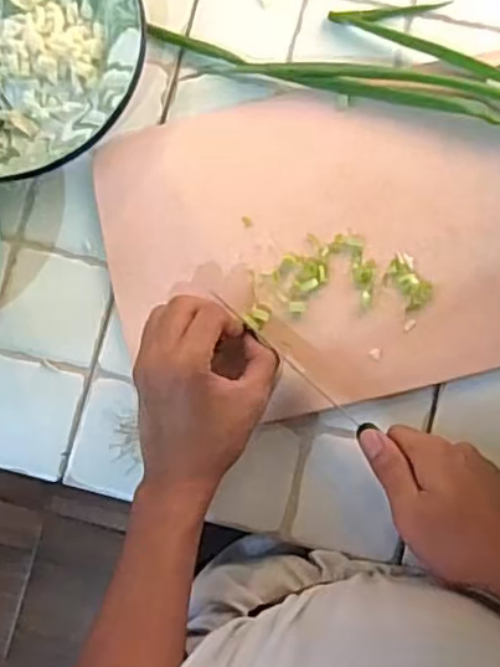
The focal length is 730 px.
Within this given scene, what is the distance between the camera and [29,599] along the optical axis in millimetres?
1469

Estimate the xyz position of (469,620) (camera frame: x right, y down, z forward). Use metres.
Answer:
(0.116, 0.152, 0.385)

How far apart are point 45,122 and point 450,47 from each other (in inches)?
12.47

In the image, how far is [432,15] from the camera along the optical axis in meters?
0.57

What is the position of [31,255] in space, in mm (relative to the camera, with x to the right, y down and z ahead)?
(-167, -60, 559)

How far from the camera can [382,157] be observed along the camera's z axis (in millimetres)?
550

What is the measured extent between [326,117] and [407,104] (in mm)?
62

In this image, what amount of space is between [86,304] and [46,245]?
0.186 feet

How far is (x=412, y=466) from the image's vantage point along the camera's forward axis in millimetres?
455

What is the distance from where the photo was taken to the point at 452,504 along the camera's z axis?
1.397 ft

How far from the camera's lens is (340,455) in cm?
52.9

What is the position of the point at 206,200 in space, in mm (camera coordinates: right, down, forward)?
(-32, -99, 547)

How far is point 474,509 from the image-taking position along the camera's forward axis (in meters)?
0.42

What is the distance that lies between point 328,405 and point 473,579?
163 mm

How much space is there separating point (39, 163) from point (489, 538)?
1.295 ft

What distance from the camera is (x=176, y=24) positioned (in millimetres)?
579

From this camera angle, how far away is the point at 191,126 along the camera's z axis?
22.13 inches

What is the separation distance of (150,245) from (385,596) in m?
0.29
